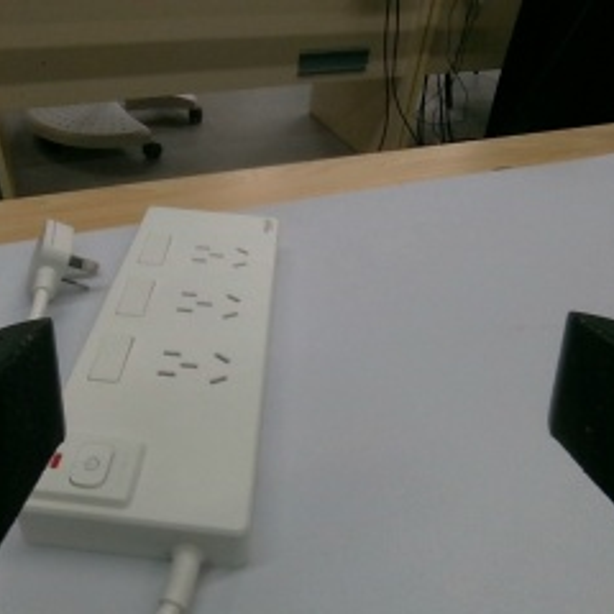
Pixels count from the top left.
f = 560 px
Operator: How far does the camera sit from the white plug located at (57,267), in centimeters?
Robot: Roughly 30.8 centimeters.
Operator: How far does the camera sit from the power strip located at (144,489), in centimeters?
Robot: Roughly 20.6 centimeters.
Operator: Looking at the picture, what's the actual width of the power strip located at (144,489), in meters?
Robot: Roughly 0.084 meters.
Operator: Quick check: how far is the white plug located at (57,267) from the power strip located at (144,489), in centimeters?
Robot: Roughly 15.2 centimeters.
